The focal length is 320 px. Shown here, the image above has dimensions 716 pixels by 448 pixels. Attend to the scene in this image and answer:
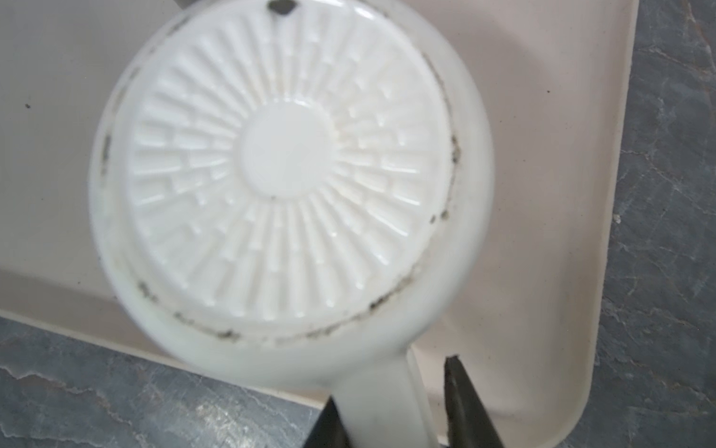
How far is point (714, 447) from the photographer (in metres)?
0.13

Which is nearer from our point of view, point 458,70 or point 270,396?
point 458,70

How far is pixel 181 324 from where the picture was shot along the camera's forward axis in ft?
0.22

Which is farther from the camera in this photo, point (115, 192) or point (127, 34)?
point (127, 34)

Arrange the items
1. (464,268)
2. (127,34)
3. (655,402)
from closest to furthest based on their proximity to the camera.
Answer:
(464,268) < (655,402) < (127,34)

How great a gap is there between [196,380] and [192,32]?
14.0 centimetres

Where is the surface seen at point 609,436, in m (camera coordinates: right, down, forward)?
(0.111, 0.088, 0.135)

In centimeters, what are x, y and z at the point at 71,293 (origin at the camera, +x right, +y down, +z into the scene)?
(-12.8, 2.8, 17.0)

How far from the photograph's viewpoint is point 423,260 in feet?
0.21

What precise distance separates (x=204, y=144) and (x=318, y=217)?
0.03 metres

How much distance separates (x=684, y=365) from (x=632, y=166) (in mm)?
89

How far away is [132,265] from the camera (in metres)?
0.07

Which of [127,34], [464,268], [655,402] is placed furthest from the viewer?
[127,34]

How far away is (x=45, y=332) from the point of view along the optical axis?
0.17 meters

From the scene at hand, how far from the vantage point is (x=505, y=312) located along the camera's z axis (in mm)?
142

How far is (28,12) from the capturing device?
0.616ft

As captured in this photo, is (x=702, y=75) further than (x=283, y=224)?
Yes

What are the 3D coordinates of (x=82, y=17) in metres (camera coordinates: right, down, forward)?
(-0.143, -0.103, 0.184)

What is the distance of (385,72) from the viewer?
0.233ft

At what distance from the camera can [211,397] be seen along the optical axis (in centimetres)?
16.0

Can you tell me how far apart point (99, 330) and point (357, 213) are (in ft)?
0.47

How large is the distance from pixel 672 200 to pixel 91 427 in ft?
0.94
